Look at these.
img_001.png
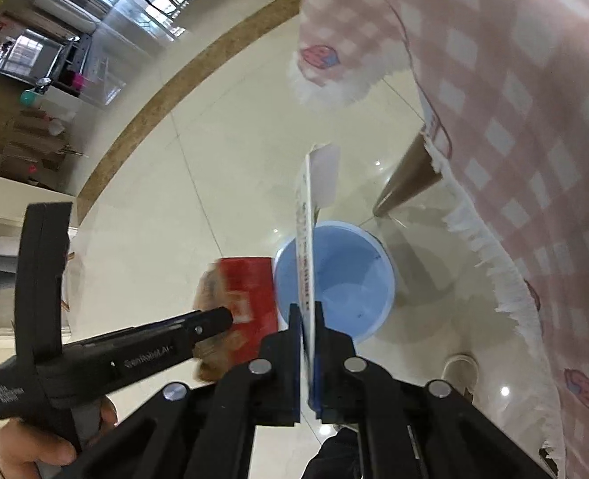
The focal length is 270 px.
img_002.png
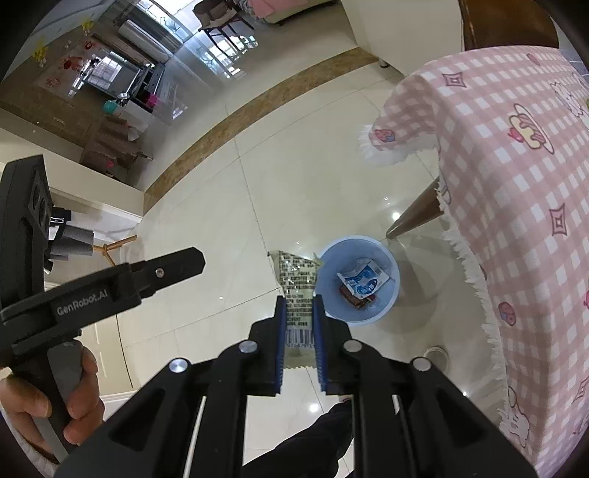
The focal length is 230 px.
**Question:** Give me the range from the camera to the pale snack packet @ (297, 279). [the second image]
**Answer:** 122 millimeters.

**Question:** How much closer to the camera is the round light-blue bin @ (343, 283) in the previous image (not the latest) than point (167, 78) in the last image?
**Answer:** 1834 millimeters.

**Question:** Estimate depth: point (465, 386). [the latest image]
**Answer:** 552 millimeters.

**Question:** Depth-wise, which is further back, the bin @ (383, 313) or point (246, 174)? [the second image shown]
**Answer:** Point (246, 174).

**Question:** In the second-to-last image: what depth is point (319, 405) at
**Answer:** 70 millimeters.

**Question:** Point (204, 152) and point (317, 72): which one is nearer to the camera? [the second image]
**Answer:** Point (317, 72).

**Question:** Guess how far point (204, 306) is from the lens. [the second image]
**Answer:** 1107 millimeters.

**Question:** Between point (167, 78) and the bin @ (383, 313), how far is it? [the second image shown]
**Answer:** 4393 millimeters.

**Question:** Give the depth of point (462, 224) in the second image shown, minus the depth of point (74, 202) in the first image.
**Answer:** -1333 millimeters.

